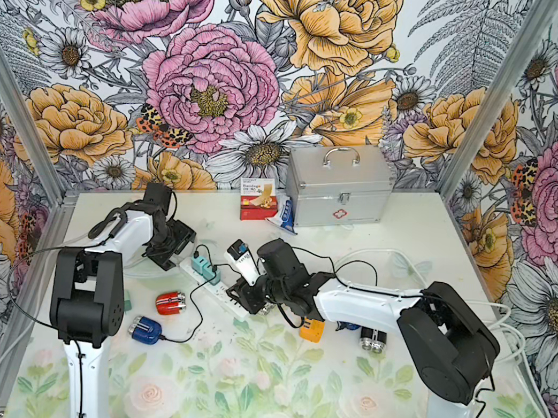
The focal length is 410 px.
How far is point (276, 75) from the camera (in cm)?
98.7
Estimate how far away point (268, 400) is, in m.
0.85
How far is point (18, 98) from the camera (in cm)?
100.7
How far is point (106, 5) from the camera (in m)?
0.86
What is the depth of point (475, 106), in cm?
105.8
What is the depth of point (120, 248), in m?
0.65
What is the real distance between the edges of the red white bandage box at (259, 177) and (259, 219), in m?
0.15
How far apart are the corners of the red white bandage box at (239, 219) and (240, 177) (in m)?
0.14
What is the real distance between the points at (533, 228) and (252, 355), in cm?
69.5
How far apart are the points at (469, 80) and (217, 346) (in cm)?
88.9
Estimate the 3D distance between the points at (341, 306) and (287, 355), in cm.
32.0
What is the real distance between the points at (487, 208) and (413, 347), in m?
0.74
